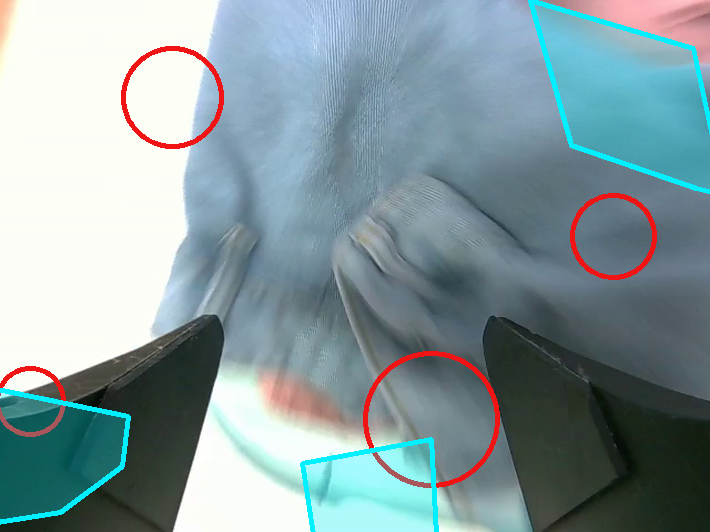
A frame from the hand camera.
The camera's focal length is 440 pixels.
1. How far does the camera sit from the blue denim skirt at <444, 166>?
about 17.9 cm
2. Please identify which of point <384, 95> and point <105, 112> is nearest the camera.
point <384, 95>
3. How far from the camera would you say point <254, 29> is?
about 16.7 cm
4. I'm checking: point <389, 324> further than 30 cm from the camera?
no
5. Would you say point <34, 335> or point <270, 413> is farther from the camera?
point <34, 335>
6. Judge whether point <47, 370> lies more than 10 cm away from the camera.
yes
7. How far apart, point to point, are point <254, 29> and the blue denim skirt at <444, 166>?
about 9.2 cm
